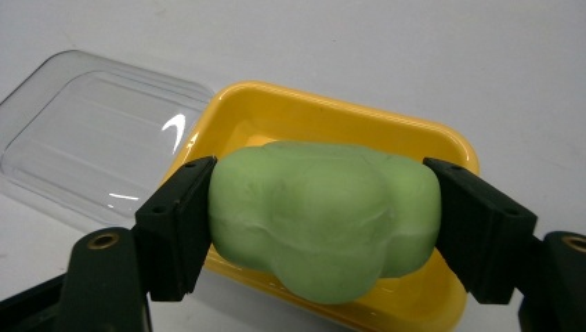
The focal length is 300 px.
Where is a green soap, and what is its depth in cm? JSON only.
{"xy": [326, 209], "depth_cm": 6.5}
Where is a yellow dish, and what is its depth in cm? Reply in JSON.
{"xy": [259, 114], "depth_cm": 16.5}
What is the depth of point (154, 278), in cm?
6.8
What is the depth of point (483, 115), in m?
0.181
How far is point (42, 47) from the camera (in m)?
0.237
